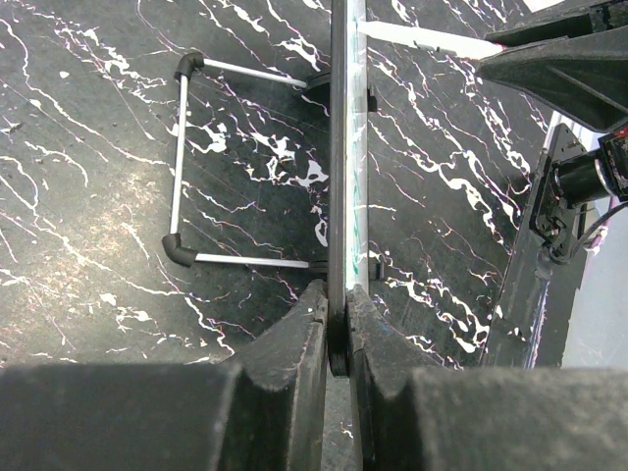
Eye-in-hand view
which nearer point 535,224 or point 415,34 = point 415,34
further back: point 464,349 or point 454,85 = point 454,85
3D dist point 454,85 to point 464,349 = 297 millimetres
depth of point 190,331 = 281 millimetres
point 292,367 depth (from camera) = 74 millimetres
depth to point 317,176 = 358 millimetres
